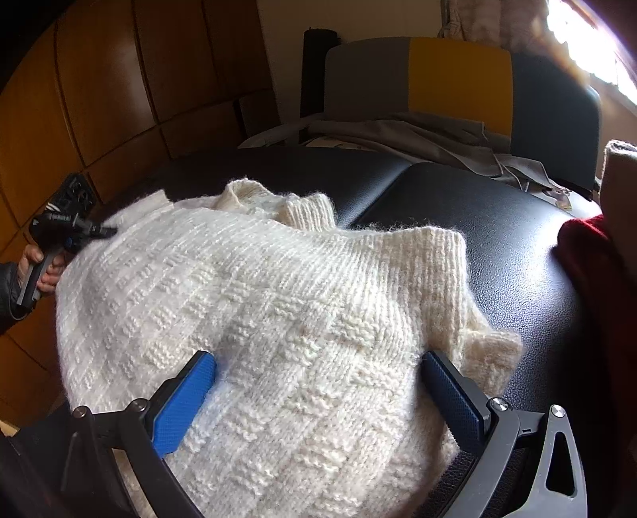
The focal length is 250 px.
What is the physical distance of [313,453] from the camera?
9.0 centimetres

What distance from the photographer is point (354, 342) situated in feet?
0.408

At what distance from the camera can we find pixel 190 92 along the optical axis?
2.676ft

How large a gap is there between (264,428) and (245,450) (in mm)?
15

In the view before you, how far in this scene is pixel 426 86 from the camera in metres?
0.661

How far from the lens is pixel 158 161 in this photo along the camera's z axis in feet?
2.773

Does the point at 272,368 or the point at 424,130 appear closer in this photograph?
the point at 272,368

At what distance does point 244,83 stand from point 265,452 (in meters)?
1.555

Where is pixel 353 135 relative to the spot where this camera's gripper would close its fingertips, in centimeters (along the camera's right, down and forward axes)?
(12.5, -53.6, 64.5)

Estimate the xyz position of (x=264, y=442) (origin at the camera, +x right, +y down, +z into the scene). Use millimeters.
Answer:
(-25, 78, 94)

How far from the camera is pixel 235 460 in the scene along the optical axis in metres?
0.087

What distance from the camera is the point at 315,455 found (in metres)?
0.089

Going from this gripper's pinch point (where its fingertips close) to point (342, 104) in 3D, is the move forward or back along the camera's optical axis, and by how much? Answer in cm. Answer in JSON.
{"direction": "forward", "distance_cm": 77.4}

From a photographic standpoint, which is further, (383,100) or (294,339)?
(383,100)

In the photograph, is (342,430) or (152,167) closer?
(342,430)

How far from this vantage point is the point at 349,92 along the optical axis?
856mm

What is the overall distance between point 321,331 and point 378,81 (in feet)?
3.499

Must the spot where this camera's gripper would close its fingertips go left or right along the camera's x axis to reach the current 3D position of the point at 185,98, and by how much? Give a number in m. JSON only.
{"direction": "left", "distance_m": 0.629}

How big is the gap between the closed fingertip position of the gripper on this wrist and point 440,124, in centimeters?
88.3

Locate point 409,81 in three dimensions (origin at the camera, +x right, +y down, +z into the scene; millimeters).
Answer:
(353, -749, 687)

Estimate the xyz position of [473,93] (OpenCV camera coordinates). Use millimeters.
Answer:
(559, -651, 567)

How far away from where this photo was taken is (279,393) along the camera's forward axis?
0.110 metres

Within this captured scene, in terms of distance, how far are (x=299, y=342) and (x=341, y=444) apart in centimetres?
5.7

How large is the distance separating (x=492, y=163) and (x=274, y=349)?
81.3 cm

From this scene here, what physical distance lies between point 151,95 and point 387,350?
125.2 centimetres
